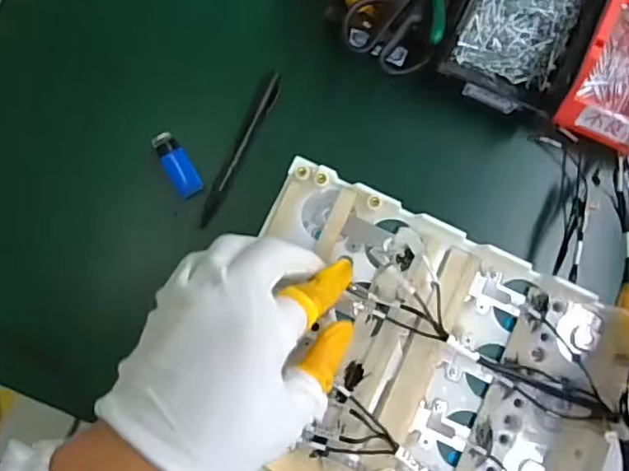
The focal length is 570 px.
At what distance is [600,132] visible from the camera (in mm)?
490

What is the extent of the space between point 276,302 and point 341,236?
0.084 metres

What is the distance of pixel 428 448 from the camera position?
330 mm

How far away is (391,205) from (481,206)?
0.706 ft

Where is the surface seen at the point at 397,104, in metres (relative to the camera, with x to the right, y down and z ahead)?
(0.075, -0.119, 0.517)

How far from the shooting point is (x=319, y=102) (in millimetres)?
520

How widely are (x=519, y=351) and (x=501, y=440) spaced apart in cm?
5.3

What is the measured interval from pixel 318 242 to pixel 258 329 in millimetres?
91

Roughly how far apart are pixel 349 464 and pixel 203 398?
117 millimetres

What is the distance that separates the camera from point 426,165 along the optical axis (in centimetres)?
52.9

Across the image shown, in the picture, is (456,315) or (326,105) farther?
(326,105)

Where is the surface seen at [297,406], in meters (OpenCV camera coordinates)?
(-0.008, 0.083, 0.278)

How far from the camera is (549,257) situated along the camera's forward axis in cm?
50.6

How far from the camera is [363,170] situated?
53.4 centimetres

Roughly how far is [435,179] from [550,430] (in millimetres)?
259

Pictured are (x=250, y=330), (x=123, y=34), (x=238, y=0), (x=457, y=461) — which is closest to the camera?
(x=250, y=330)

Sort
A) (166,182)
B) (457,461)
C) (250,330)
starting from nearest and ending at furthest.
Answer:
(250,330), (457,461), (166,182)

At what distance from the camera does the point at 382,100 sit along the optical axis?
51.6 centimetres

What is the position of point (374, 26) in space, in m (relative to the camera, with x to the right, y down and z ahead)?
(0.050, -0.174, 0.475)

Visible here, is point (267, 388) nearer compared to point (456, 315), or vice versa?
point (267, 388)

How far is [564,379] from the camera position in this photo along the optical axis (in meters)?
0.338

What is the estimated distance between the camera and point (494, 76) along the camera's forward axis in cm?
49.9

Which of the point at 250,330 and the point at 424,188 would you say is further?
the point at 424,188
